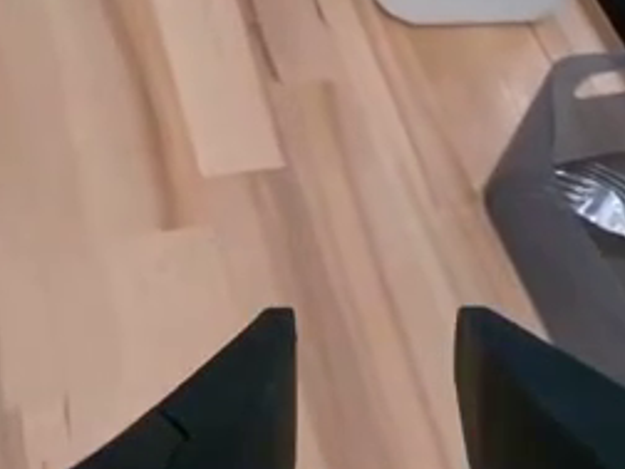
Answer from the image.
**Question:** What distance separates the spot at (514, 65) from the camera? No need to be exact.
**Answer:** 46 cm

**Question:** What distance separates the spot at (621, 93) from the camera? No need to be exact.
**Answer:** 43 cm

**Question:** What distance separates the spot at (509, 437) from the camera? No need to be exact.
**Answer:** 9 cm

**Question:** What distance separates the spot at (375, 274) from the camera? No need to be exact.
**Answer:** 37 cm

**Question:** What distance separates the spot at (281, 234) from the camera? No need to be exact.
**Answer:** 36 cm

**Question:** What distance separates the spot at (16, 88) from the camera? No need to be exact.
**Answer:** 36 cm

